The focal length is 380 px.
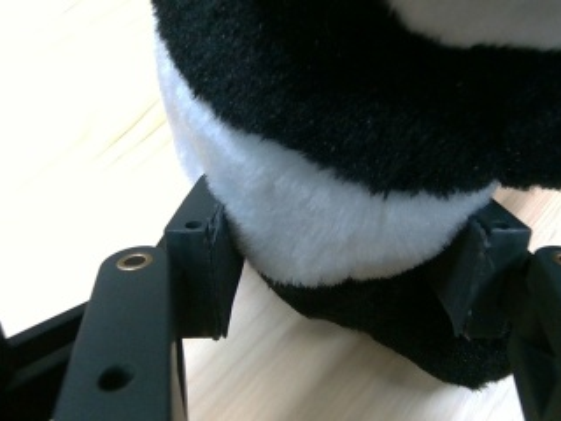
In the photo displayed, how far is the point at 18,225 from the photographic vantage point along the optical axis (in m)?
0.17

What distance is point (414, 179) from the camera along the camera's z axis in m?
0.08

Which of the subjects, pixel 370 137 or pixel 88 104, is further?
pixel 88 104

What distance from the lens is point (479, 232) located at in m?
0.08

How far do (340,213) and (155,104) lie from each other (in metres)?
0.15

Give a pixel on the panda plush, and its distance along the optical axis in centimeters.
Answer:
(356,132), 7.2 centimeters

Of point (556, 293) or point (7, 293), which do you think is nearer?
point (556, 293)

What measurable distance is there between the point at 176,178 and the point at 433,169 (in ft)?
0.39

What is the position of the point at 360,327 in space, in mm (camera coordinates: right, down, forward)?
(26, 37, 119)

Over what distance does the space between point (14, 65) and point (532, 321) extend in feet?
0.86

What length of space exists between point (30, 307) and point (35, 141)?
3.27 inches

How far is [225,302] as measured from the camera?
8.9 centimetres

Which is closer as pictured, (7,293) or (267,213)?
(267,213)

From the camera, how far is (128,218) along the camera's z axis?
16.0cm

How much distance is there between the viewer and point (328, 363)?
0.12 metres

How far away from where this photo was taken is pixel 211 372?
12.8 centimetres

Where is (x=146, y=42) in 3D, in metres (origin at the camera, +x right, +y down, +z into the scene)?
(-0.073, -0.092, 0.213)

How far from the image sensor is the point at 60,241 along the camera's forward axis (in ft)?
0.52
